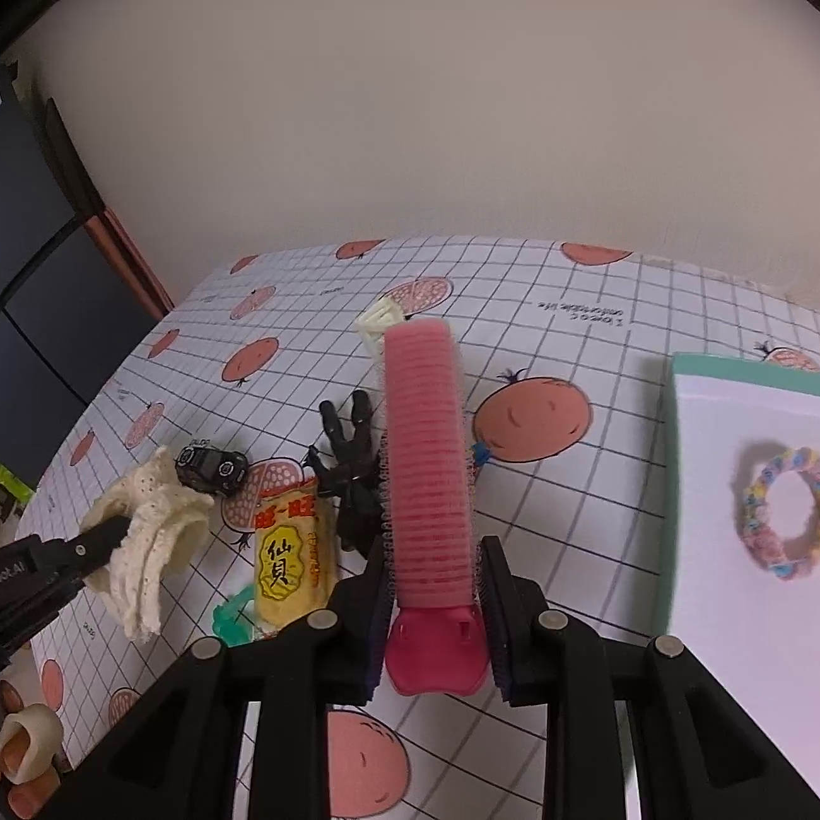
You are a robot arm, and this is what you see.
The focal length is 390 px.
Prompt: Of the two, the black toy car at (x=211, y=467) and the pink hair roller at (x=426, y=454), which one is farther back?
Response: The black toy car

Prompt: For the log: distance between the pink hair roller at (x=426, y=454) and the yellow snack packet at (x=293, y=555) in m? Round it.
Response: Approximately 0.12 meters

Prompt: What's the camera's distance to the yellow snack packet at (x=293, y=555) in m? Round it.
Response: Approximately 0.18 meters

Prompt: How far should the jaws open to grab the pink hair roller at (x=426, y=454) in m? Round it.
Response: Approximately 0.02 meters

Prompt: Estimate the camera's range to the white grid cloth at (x=583, y=353). (Unit: m) Round it.
Response: Approximately 0.24 meters

